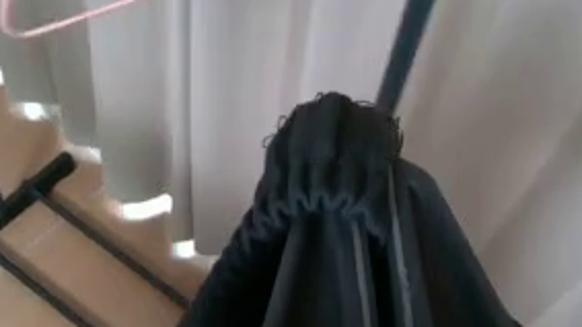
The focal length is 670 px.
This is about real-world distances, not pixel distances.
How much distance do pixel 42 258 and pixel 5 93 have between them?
0.504m

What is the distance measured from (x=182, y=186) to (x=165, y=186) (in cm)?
20.9

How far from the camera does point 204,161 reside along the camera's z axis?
3.826ft

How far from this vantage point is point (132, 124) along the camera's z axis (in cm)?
131.4

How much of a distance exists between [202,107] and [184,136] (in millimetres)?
103

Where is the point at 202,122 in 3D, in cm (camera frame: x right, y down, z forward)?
(-14.1, -6.5, 108.8)

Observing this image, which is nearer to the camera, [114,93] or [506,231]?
[506,231]

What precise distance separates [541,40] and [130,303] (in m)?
1.021

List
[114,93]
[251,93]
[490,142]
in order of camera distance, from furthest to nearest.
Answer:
[114,93] → [251,93] → [490,142]

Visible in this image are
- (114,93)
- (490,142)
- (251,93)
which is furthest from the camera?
(114,93)

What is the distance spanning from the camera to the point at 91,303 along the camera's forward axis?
137.5cm

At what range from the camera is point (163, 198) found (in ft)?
4.937

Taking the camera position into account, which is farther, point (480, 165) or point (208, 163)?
point (208, 163)

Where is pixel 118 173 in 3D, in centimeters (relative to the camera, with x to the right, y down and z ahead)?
(-36.3, 2.3, 142.9)

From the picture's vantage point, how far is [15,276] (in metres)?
1.386

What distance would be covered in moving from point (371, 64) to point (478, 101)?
6.79 inches

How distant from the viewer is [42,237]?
1456 mm

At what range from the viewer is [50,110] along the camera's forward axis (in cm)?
164.8

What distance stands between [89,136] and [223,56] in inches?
25.92

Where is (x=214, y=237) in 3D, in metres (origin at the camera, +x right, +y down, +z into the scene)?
(-0.154, 0.152, 1.369)

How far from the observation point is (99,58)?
118.0cm

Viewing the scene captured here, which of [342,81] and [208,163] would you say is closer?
[342,81]

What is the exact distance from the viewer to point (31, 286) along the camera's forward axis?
1372mm
